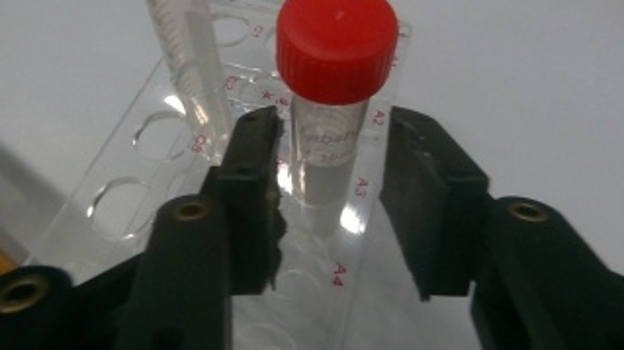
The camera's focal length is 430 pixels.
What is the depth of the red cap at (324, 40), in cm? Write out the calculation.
True size ≈ 1.9 cm
Endpoints: (276, 36), (393, 48)
Apparent size = sqrt((393 - 276)^2 + (48 - 36)^2) = 118 px
Depth = focal length * true size / apparent size = 430 * 1.9 / 118 = 6.9 cm
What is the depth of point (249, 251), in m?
0.077
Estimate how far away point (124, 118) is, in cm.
21.7
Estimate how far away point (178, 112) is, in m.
0.219
